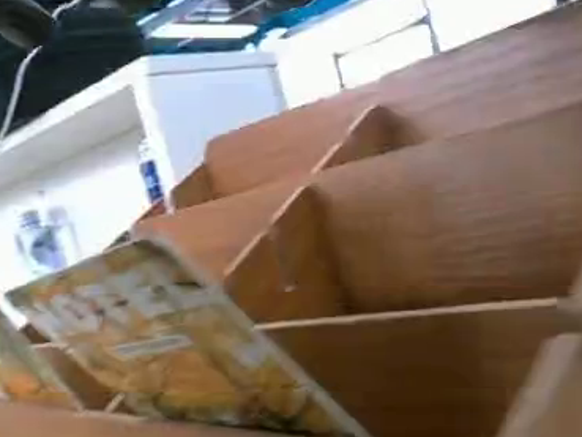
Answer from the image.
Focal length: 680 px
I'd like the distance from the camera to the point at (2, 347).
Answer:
17.2 cm
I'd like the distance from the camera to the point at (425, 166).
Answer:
20.4 cm
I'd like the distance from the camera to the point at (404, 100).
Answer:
25.4 cm
